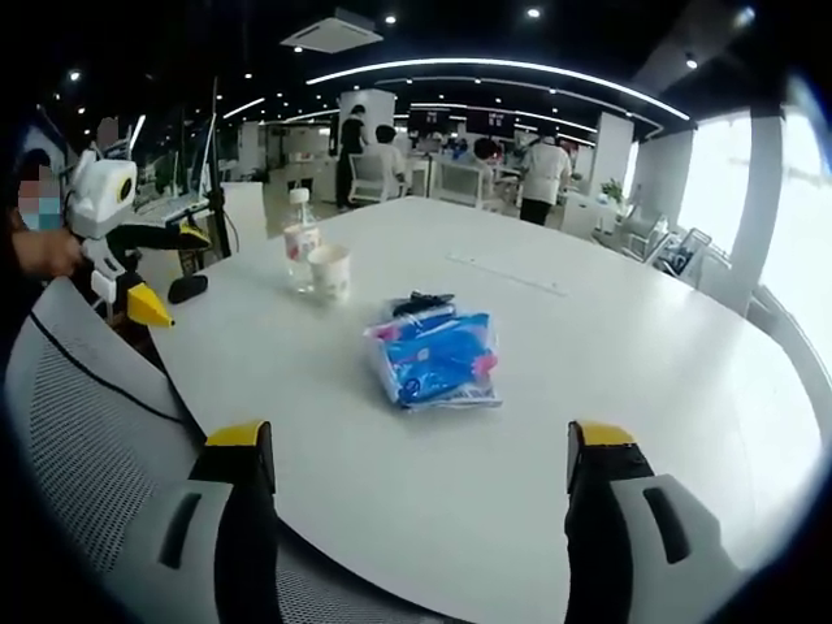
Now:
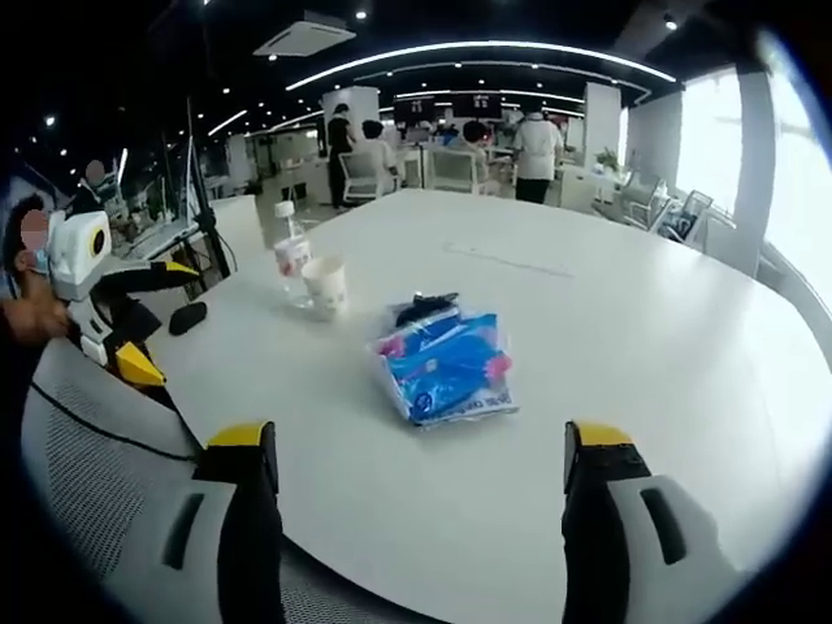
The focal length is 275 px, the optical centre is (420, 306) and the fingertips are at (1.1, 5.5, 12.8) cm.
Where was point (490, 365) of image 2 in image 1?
[478, 362]
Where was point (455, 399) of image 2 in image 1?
[442, 388]
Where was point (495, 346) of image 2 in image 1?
[485, 344]
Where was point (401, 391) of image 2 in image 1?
[393, 374]
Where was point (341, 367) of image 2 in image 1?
[337, 349]
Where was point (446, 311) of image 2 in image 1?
[441, 308]
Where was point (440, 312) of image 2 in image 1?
[435, 309]
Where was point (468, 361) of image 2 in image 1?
[458, 355]
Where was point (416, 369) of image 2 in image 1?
[410, 356]
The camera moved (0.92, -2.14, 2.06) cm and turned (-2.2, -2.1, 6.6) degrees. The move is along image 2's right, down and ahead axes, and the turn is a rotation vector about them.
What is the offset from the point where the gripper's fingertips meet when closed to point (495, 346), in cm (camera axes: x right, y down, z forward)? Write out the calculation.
Same point in image 1: (485, 344)
Lens distortion: small
With the camera's turn undone = (485, 344) rotated by (2.2, 2.1, -6.6) degrees = (499, 325)
Disparity in y = 325 − 346 = -21 px
Pixels from centre = 325 − 306 = 19 px
Depth = (focal length × move down − pixels from centre × move ahead) ÷ disparity = (275 × (-2.14) − 19 × 2.06) ÷ (-21) = (-588.5 − 39.14) ÷ (-21) = -627.64 ÷ (-21) = 29.9 cm
Right of the camera ≈ 8.5 cm
Down from the camera ≈ 4.4 cm
From the fingertips = (right, down, depth) − fingertips = (8.5, 4.4, 29.9) − (1.1, 5.5, 12.8) = (7.4, -1.1, 17.1) cm
Would the fingertips close on that exact spot? no
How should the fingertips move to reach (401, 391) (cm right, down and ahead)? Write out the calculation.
Same point in image 1: (393, 374)
Lens distortion: too large to triangulate
Depth by eye ≈ 25.2 cm
Right of the camera ≈ -1.9 cm
Down from the camera ≈ 8.1 cm
From the fingertips = (right, down, depth) − fingertips = (-1.9, 8.1, 25.2) − (1.1, 5.5, 12.8) = (-3.0, 2.6, 12.4) cm
Would the fingertips close on that exact spot? no
